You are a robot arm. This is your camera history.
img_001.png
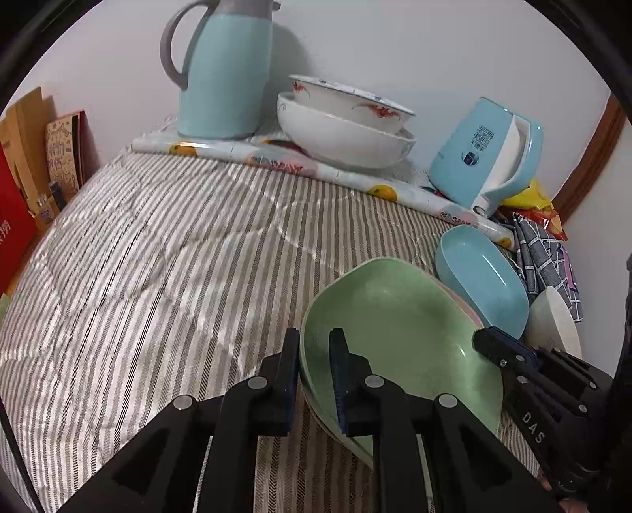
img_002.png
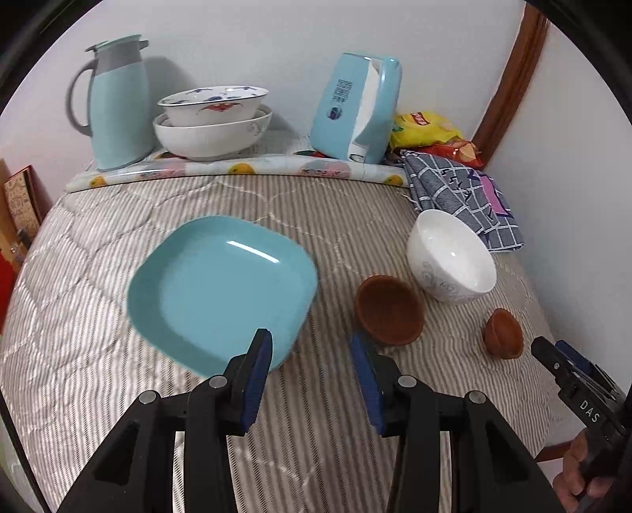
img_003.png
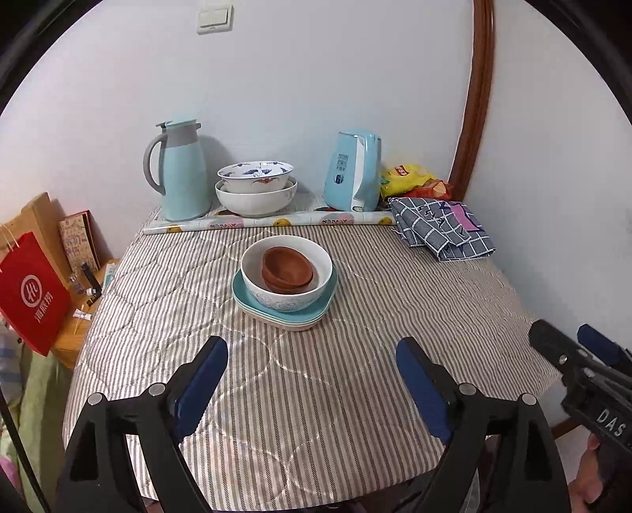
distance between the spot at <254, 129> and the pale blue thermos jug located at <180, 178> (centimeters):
23.1
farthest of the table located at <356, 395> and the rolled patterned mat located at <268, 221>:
rolled patterned mat
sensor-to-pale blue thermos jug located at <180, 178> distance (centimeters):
44.8
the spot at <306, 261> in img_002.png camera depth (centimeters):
20.8
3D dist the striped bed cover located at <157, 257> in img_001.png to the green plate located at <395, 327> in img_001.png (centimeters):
18.3
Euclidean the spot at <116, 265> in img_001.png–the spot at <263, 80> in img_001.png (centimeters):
28.7
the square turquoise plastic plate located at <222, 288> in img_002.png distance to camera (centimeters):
20.2
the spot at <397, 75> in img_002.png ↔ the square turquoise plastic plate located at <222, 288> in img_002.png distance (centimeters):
34.1
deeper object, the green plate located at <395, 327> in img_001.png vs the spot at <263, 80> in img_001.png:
spot at <263, 80> in img_001.png
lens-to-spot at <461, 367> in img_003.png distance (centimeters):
29.0
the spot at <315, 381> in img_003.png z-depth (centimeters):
27.3
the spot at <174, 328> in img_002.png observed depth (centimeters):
16.9
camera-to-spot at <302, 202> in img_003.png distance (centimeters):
61.9
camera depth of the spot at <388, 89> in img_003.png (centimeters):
50.8
